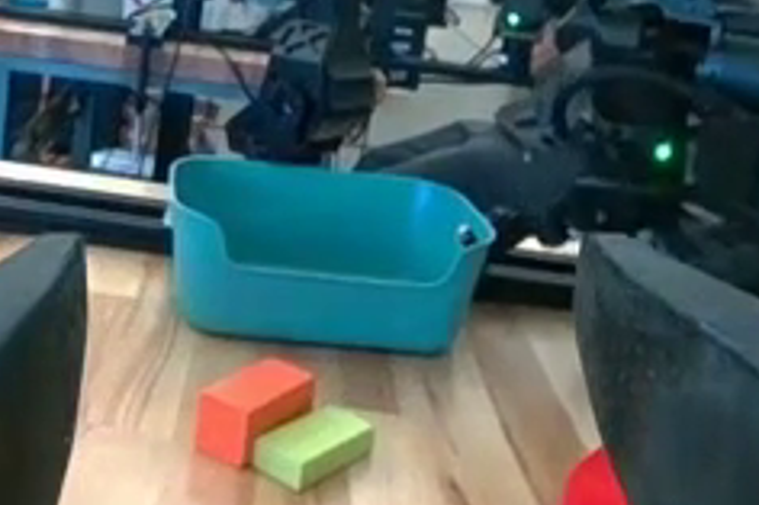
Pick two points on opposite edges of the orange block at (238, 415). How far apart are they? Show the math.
Physical span ~ 6.5 cm
Endpoints: (199, 450), (295, 364)
Span in pixels = sqrt((295 - 199)**2 + (450 - 364)**2) = 129 px
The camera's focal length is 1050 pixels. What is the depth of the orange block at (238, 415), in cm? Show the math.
Depth = focal length * physical span / span in pixels = 1050 * 6.5 / 129 = 52.9 cm
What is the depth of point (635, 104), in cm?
62.6
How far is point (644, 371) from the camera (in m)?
0.092
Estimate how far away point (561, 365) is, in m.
0.664
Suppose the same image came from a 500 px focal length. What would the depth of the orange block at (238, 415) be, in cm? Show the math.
Depth = focal length * physical span / span in pixels = 500 * 6.5 / 129 = 25.2 cm
